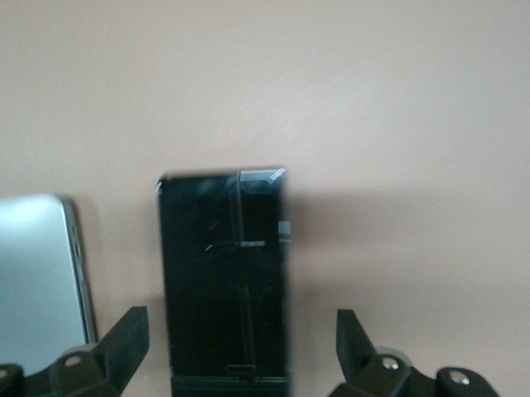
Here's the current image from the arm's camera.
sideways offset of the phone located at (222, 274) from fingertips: 1.3 centimetres left.
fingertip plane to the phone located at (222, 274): 1.3 centimetres.
